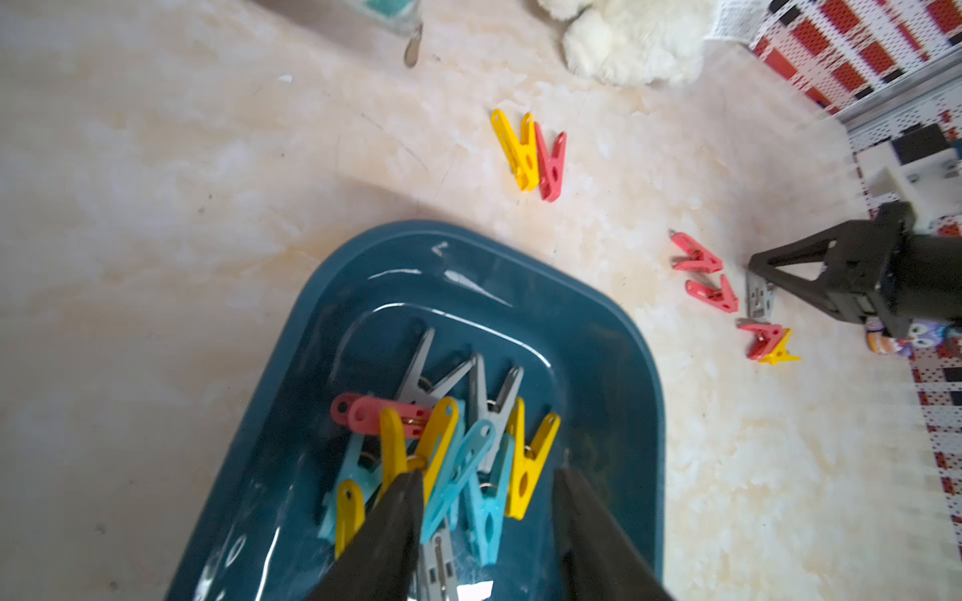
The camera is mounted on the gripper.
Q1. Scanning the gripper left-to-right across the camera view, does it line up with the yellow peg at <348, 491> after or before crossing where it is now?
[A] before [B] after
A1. A

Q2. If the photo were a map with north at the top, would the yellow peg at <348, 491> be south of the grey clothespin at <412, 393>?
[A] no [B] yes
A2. B

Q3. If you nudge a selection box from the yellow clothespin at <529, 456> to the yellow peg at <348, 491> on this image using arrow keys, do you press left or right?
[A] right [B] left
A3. B

